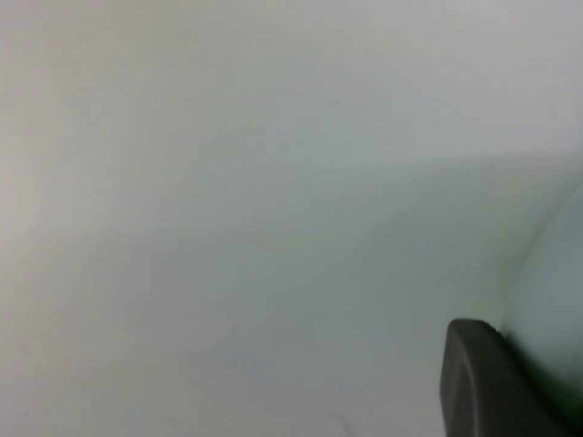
Let me know the depth of the spot at pixel (192, 81). Answer in m. Just the number. -> 0.154
So how far is the spot at pixel (138, 407) from the spot at pixel (104, 173)? Answer in m. Just the number. -> 0.075
What's the distance to the spot at pixel (189, 84) from the camera position? Answer in m. Just the number. -> 0.154
Tell me if the spot at pixel (249, 61) is beyond 0.089 m from the camera. -> yes
